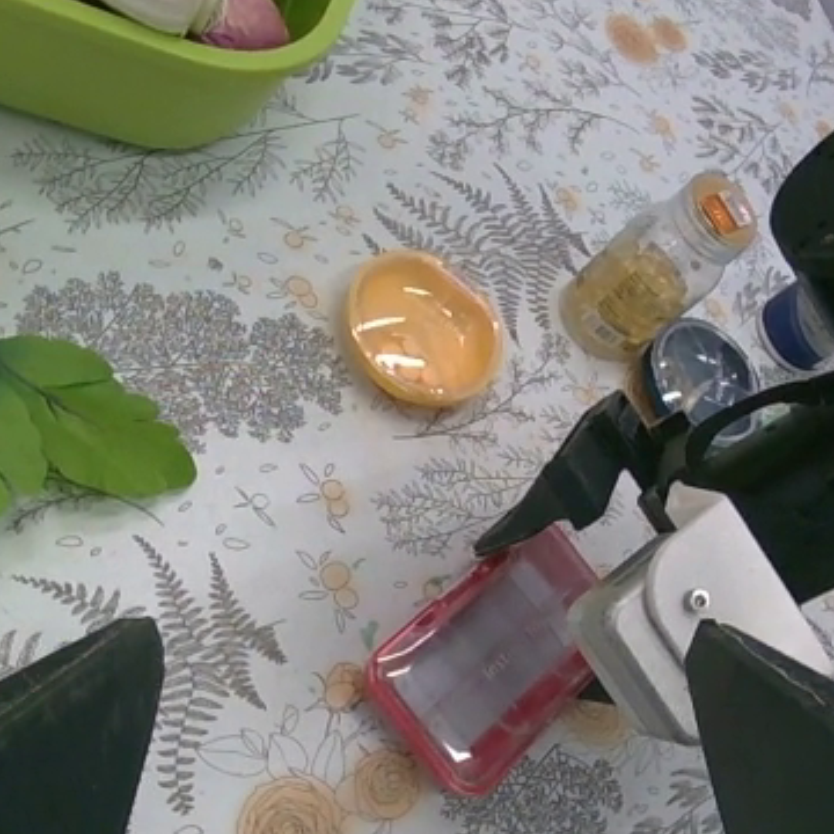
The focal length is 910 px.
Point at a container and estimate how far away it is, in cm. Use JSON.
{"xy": [666, 260], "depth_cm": 41.0}
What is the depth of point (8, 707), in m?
0.10
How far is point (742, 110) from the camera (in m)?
0.61
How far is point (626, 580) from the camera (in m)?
0.22
